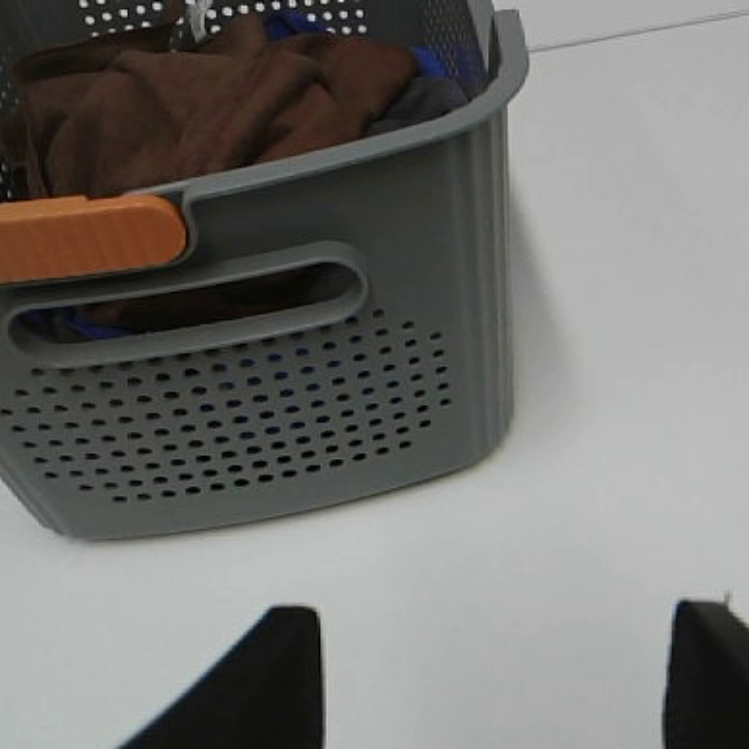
How far would the fingers have to move in a straight line to touch the dark brown plush towel @ (205, 95)?
1. 4.2 centimeters
2. 8.7 centimeters
3. 18.0 centimeters
4. 37.2 centimeters

4

can u tell if the orange handle @ (33, 238) is left or right of gripper
1. right
2. left

2

With 40 centimeters more along my pointing direction, would I still be short of the orange handle @ (33, 238)?
1. Yes
2. No

2

